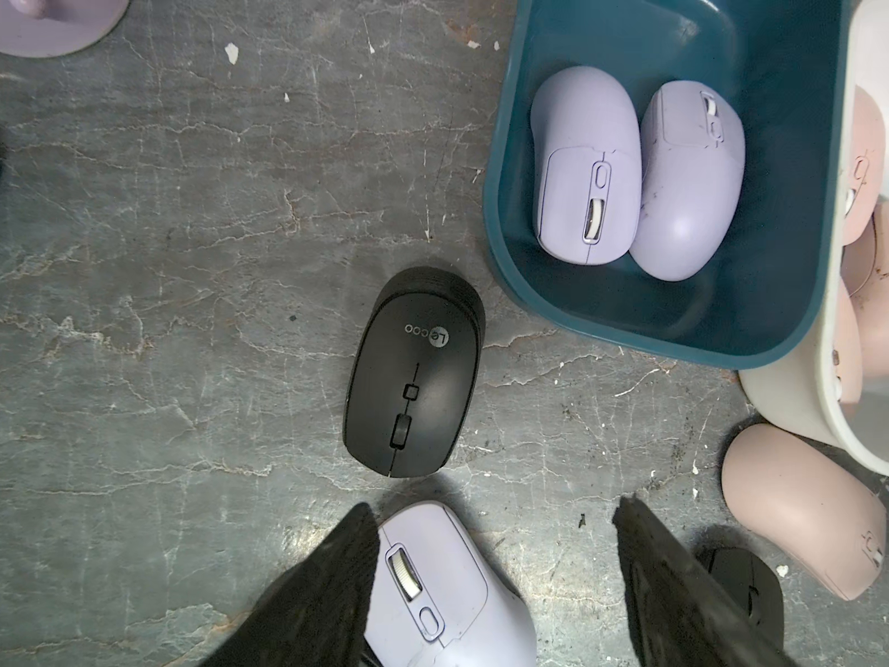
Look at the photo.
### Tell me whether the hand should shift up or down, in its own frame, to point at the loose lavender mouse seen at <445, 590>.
down

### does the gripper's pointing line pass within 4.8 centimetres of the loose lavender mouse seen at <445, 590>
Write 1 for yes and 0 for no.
0

